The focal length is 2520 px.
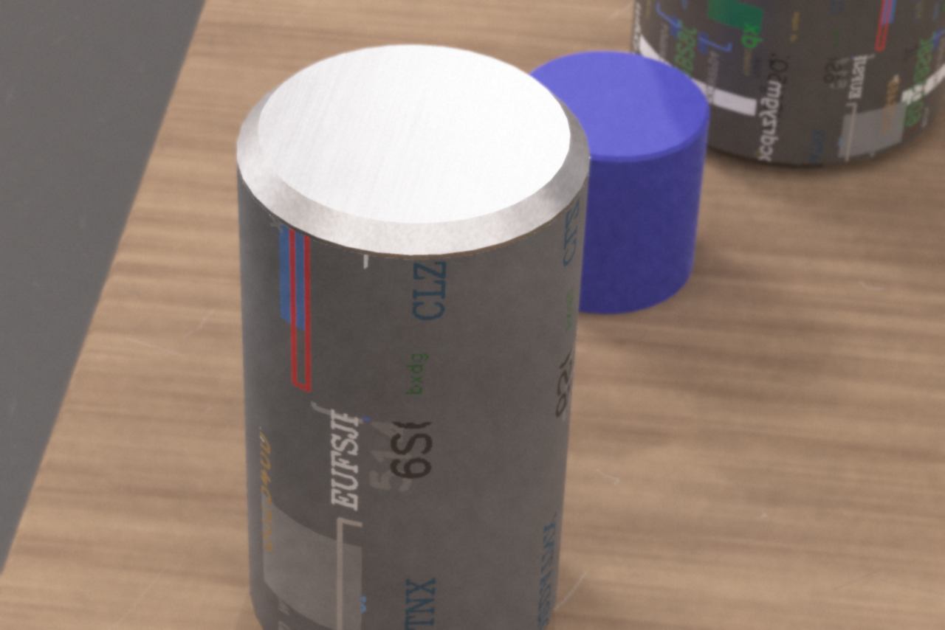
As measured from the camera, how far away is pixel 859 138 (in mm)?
664

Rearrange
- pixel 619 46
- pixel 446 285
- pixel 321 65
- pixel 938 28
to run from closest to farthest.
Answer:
pixel 446 285
pixel 321 65
pixel 938 28
pixel 619 46

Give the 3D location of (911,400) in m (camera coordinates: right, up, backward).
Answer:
(0.105, -0.021, -0.601)

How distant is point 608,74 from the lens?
0.620 metres

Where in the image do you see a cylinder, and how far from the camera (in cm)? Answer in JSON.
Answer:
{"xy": [635, 174], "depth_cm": 59.6}

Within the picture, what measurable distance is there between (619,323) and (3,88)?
1365 millimetres

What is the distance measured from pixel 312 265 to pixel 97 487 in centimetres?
13.7

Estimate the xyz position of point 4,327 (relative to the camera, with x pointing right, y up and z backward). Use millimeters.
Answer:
(-314, -8, -1693)

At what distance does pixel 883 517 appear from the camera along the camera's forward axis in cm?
56.9

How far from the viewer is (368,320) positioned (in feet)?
1.494

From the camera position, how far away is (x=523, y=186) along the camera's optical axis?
1.495 feet

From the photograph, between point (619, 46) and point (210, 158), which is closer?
point (210, 158)

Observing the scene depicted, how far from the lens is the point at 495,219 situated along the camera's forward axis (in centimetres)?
44.9

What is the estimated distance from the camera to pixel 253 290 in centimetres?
47.3

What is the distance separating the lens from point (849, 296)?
0.632 m

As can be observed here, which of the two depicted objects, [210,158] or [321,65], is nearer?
[321,65]

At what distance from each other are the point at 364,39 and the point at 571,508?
20.0 centimetres

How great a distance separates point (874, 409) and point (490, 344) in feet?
0.541
